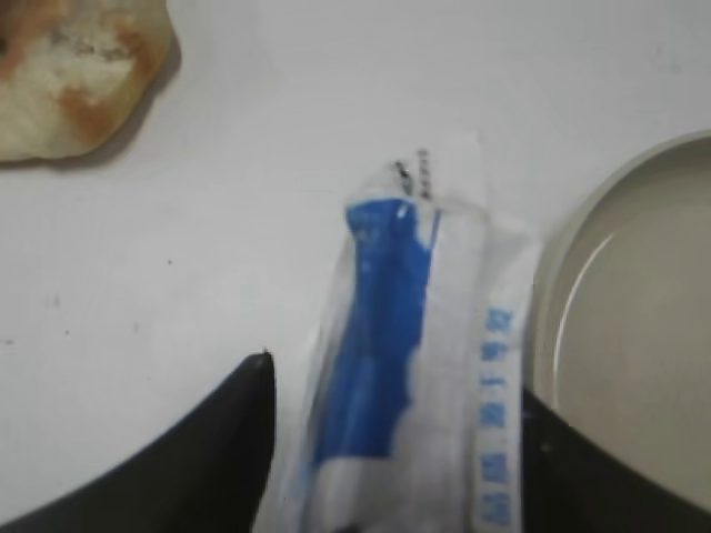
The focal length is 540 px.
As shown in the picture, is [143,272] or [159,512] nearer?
[159,512]

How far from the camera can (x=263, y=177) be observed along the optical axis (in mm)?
193

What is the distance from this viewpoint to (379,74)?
212 millimetres

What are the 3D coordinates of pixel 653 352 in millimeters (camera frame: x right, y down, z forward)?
(98, 34, 183)

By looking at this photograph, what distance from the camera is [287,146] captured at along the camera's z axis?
0.198 meters

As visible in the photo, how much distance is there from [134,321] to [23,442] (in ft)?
0.145

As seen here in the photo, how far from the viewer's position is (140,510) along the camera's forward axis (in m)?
0.065

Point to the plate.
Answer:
(556, 332)

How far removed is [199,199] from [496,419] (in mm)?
130

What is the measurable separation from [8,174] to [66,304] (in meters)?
0.047

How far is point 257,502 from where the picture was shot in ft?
0.351

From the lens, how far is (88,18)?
164 millimetres

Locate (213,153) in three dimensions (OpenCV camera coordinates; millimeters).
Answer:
(-51, -34, 192)

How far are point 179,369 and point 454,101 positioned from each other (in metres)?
0.139

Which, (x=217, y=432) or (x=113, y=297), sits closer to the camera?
(x=217, y=432)

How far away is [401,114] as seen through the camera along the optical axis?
20.7 cm

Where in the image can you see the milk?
(418, 376)

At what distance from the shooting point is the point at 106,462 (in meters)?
0.158

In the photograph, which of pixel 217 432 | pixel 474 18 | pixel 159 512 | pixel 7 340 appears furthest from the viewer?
pixel 474 18
